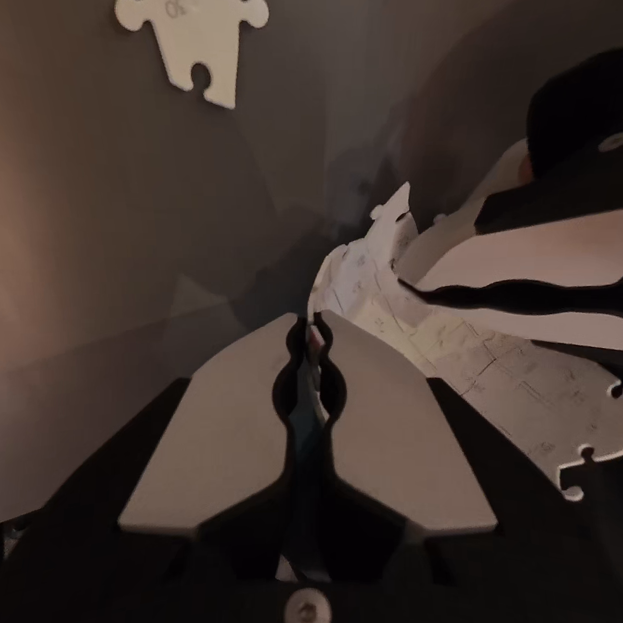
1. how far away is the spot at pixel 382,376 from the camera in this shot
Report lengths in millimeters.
94 millimeters or so.
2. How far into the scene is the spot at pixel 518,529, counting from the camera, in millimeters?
Looks like 59 millimeters.
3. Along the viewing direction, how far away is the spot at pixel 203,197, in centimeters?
Close to 12.3 centimeters.
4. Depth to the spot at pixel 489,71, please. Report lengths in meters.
It's about 0.148 meters away.
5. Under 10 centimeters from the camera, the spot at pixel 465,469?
yes
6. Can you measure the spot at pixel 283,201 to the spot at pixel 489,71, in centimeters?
Roughly 8.9 centimeters in a straight line.
